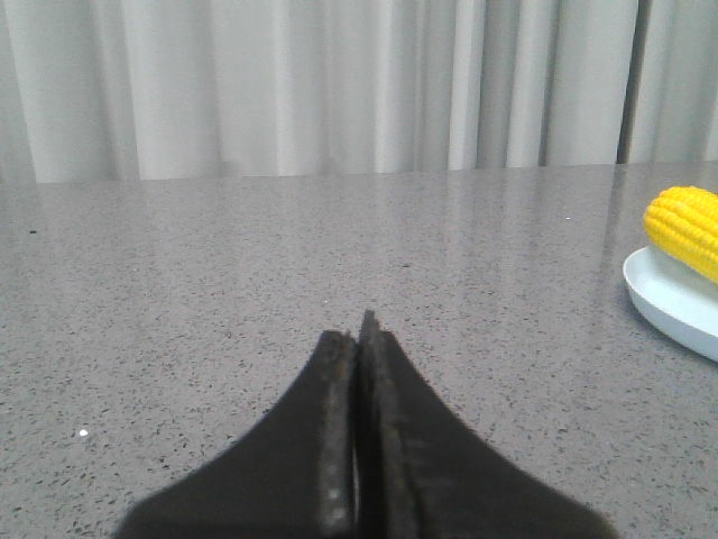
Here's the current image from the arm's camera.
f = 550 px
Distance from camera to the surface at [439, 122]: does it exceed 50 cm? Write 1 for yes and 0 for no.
1

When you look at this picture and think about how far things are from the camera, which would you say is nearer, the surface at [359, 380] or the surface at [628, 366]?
The surface at [359, 380].

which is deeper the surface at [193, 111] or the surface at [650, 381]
The surface at [193, 111].

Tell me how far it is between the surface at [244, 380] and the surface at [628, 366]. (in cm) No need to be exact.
21 cm.

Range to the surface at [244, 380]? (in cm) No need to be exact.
29 cm.

